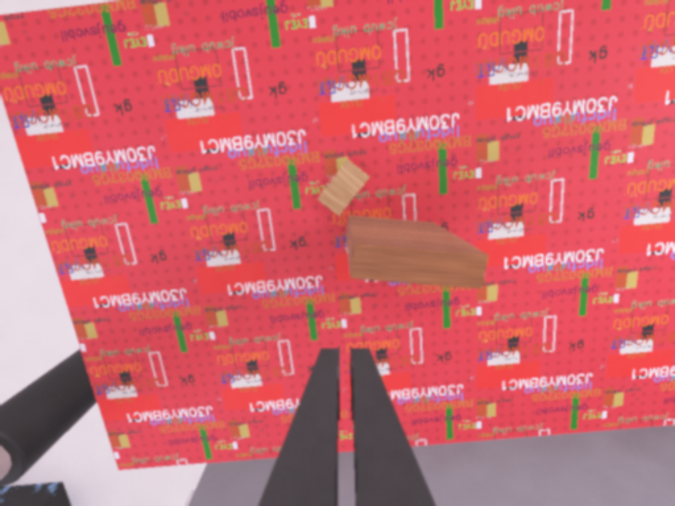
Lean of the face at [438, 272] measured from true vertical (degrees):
90
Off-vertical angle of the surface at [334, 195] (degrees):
90
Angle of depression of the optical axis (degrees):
76
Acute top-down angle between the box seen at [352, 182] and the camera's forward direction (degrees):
37
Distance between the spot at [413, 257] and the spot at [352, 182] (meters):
0.15
